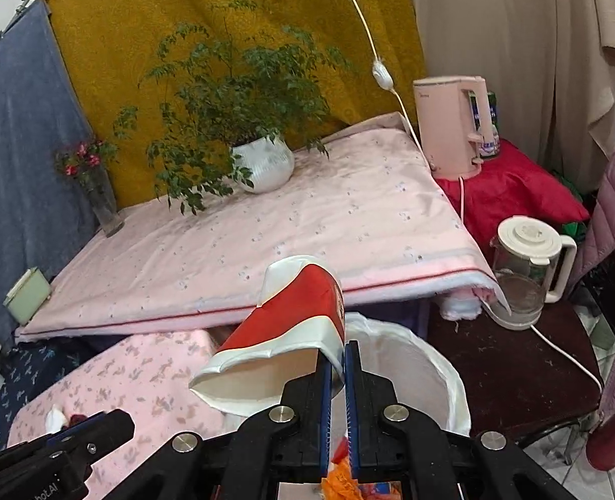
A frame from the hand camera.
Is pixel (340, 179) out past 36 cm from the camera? Yes
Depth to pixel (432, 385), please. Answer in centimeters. Depth: 29.8 cm.
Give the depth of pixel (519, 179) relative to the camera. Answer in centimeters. 58.5 cm from the camera.
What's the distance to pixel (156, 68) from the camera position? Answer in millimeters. About 544 mm from the camera.
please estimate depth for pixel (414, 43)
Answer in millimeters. Around 641 mm.
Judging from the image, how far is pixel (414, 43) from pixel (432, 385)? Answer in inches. About 30.7 in.
